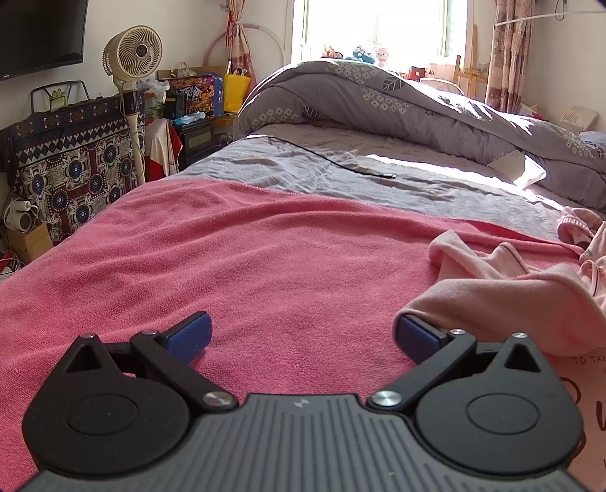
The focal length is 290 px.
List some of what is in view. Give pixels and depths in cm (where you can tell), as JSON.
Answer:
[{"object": "pink towel", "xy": [225, 266], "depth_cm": 21.0}, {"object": "black cable", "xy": [358, 171]}, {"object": "fan", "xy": [133, 55], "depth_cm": 84.0}, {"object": "grey sheet", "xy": [302, 170], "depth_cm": 45.6}, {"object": "patterned cloth-covered stand", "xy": [72, 162], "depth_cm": 83.8}, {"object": "grey quilt", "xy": [399, 101], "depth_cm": 75.8}]

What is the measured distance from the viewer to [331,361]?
145 millimetres

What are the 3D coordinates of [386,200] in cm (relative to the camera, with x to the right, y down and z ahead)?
(11.5, -6.3, 38.1)

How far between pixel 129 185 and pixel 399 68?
2.56 m

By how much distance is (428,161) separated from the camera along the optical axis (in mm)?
641

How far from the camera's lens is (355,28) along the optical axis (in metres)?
2.30

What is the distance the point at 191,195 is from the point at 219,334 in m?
0.19

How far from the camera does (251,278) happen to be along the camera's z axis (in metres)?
0.21

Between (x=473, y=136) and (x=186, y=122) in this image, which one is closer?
(x=473, y=136)

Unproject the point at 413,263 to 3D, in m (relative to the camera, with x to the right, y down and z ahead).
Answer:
(0.098, 0.015, 0.240)

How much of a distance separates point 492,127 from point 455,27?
233.3cm

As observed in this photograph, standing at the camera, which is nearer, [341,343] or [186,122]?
[341,343]

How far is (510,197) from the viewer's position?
50.3 cm

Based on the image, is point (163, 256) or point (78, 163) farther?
point (78, 163)

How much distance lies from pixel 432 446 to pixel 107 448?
0.06 m

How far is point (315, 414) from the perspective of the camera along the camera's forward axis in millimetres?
55

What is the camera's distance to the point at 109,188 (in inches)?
42.46

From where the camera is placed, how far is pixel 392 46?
231.2cm
